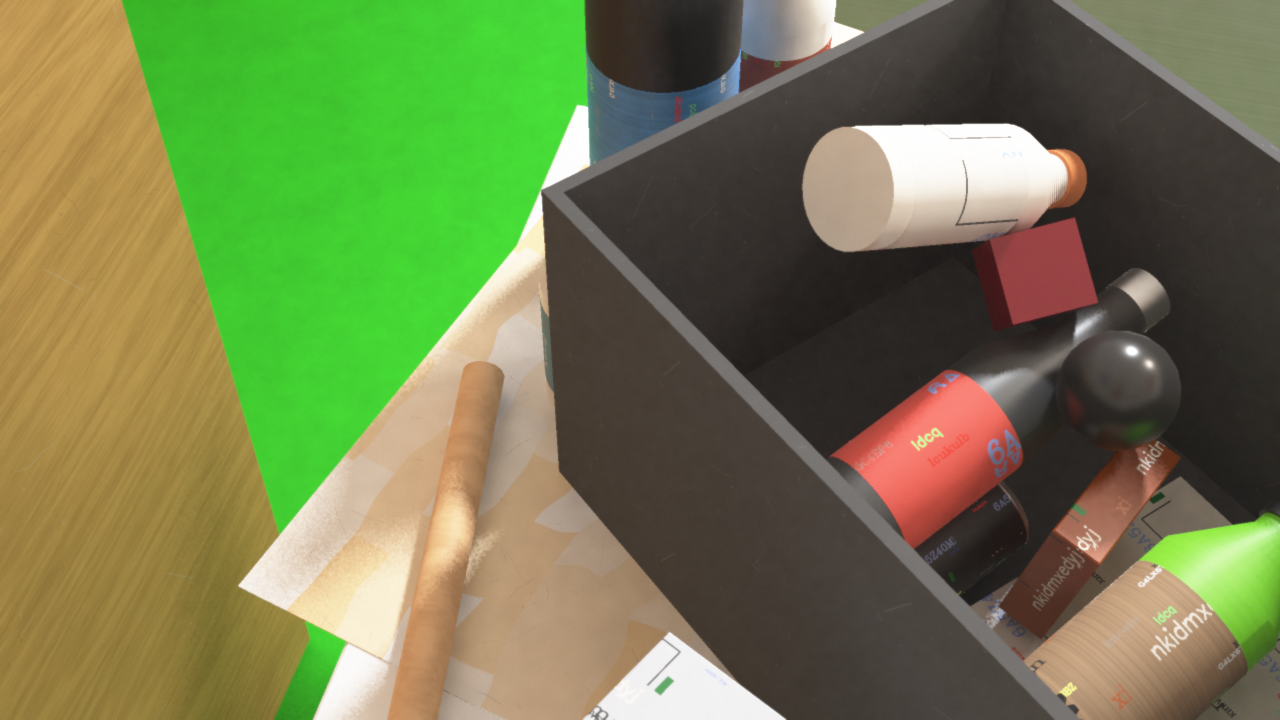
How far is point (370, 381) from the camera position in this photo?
2115 mm

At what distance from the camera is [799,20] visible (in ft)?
3.198

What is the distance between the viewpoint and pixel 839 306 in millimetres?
997

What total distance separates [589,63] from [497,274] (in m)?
0.164

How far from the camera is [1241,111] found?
54.24 inches

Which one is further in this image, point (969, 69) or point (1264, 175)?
point (969, 69)

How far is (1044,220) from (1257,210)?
0.158 metres

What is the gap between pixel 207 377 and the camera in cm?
146.6

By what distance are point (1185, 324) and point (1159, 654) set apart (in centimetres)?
22.6

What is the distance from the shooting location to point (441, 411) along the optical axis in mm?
967

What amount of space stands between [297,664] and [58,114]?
0.870 meters

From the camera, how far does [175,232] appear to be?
4.430ft

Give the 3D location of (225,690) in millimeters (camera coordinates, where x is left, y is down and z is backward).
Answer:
(412, 328, -1654)

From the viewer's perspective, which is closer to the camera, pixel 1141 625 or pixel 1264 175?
pixel 1141 625

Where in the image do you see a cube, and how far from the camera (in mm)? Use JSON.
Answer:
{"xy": [1034, 274], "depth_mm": 805}

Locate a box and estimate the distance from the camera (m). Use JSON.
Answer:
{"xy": [1087, 535], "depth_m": 0.779}

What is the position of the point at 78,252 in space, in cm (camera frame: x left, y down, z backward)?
(40.7, -7.8, -120.5)

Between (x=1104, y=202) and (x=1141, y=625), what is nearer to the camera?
(x=1141, y=625)

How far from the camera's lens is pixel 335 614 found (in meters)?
0.880
